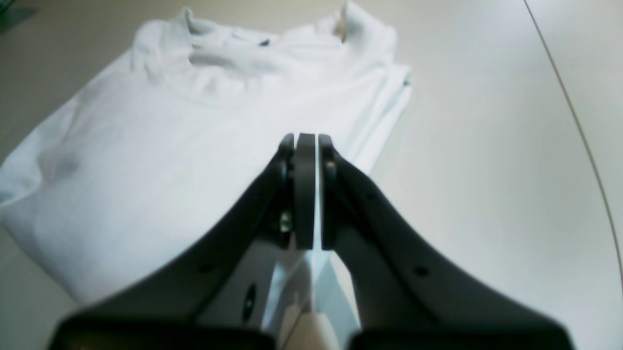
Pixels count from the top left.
between the point at x=597, y=46 and the point at x=271, y=187 which is further from camera
The point at x=597, y=46.

What's the distance from my viewpoint to the point at x=515, y=275?
13.2 cm.

In terms of distance from the camera, does the point at x=478, y=206 exceed the point at x=543, y=90?
No.

Please identify which of the point at x=481, y=82 and the point at x=38, y=305 is nearest the camera.
The point at x=38, y=305.

